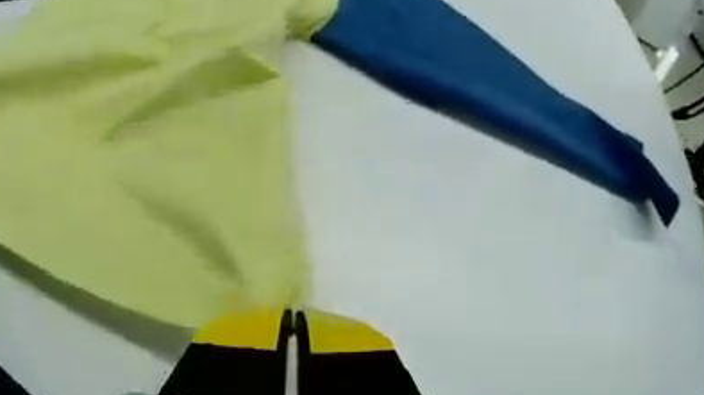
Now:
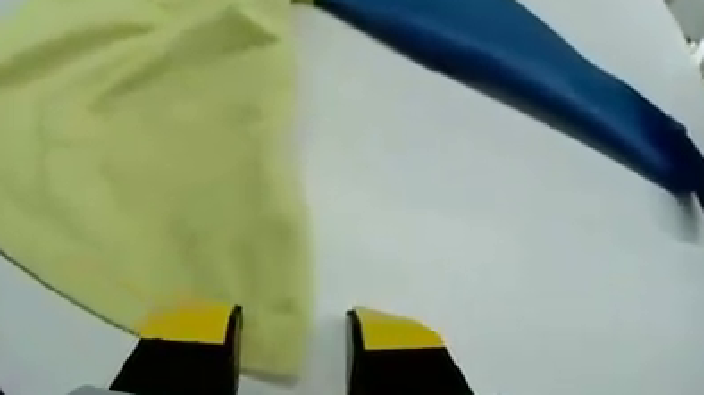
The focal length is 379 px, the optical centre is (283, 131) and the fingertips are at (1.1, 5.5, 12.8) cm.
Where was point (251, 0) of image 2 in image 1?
[250, 38]
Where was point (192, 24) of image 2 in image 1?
[194, 58]
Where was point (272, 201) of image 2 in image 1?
[274, 224]
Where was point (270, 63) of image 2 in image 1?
[271, 97]
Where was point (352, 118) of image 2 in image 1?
[347, 148]
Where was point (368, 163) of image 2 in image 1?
[363, 187]
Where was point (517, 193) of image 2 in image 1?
[492, 210]
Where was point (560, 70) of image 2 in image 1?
[528, 99]
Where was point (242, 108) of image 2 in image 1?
[249, 140]
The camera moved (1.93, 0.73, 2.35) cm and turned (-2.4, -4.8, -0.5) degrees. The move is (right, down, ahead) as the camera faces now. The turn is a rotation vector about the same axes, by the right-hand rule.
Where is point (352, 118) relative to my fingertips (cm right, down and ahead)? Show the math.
In image 1: (347, 148)
Lens distortion: small
Without the rotation = (347, 148) rotated by (2.4, 4.8, 0.5) degrees = (380, 133)
Disparity in x = 380 − 352 = 28 px
Pixels from centre = 380 − 283 = 97 px
Depth = (focal length × move right − pixels from centre × move ahead) / disparity = (379 × 1.93 − 97 × 2.35) / 28 = (731.47 − 227.95) / 28 = 503.52 / 28 = 18.0 cm
Right of the camera = (x − centre x) × depth / focal length = (352 − 283) × 18.0 / 379 = 3.3 cm
Down from the camera = (y − centre y) × depth / focal length = (118 − 131) × 18.0 / 379 = -0.6 cm
From the fingertips = (right, down, depth) − fingertips = (3.3, -0.6, 18.0) − (1.1, 5.5, 12.8) = (2.2, -6.1, 5.2) cm
Between the fingers? no
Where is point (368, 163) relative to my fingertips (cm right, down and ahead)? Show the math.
In image 1: (363, 187)
Lens distortion: small
Without the rotation = (363, 187) rotated by (2.4, 4.8, 0.5) degrees = (396, 173)
Disparity in x = 396 − 368 = 28 px
Pixels from centre = 396 − 283 = 113 px
Depth = (focal length × move right − pixels from centre × move ahead) / disparity = (379 × 1.93 − 113 × 2.35) / 28 = (731.47 − 265.55) / 28 = 465.92 / 28 = 16.6 cm
Right of the camera = (x − centre x) × depth / focal length = (368 − 283) × 16.6 / 379 = 3.7 cm
Down from the camera = (y − centre y) × depth / focal length = (163 − 131) × 16.6 / 379 = 1.4 cm
From the fingertips = (right, down, depth) − fingertips = (3.7, 1.4, 16.6) − (1.1, 5.5, 12.8) = (2.6, -4.1, 3.8) cm
Between the fingers? no
